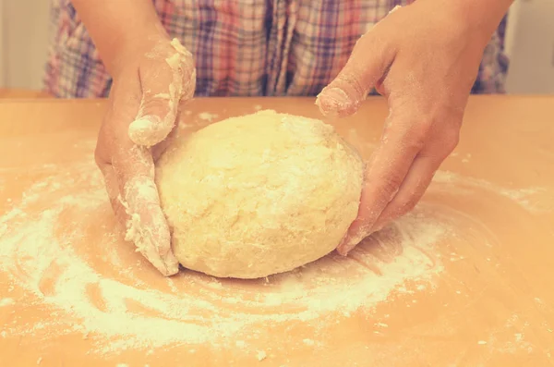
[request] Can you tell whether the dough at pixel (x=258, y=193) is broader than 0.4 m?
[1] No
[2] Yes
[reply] 1
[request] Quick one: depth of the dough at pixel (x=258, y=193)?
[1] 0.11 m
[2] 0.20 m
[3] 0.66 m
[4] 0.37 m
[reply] 3
